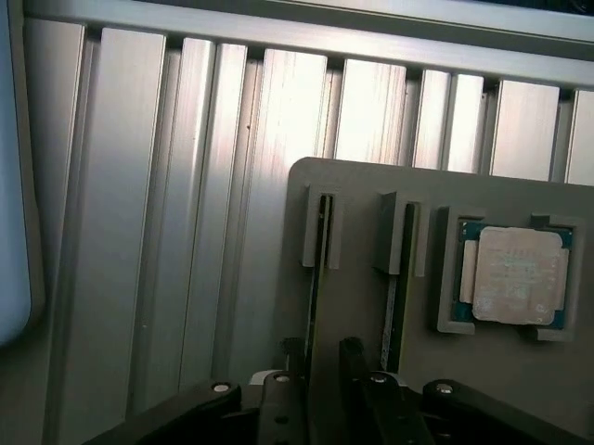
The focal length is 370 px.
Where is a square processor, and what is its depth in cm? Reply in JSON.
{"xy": [517, 275], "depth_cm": 16.3}
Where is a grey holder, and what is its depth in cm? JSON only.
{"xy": [363, 191], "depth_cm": 17.6}
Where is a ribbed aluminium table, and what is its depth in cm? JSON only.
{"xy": [140, 232], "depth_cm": 18.0}
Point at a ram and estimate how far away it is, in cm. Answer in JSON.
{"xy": [318, 269], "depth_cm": 15.8}
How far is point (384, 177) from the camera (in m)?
0.18
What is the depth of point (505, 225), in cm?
17.6
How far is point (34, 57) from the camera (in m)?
0.18
